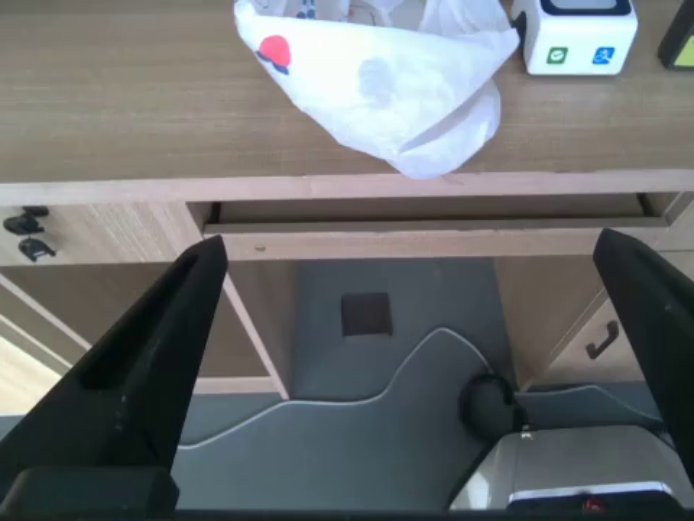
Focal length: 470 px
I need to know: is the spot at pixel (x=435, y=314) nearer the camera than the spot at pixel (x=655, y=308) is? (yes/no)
no
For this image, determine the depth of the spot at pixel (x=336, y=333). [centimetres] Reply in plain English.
That's 110.0 centimeters.
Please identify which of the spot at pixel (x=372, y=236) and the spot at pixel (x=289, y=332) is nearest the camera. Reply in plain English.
The spot at pixel (x=372, y=236) is closest.
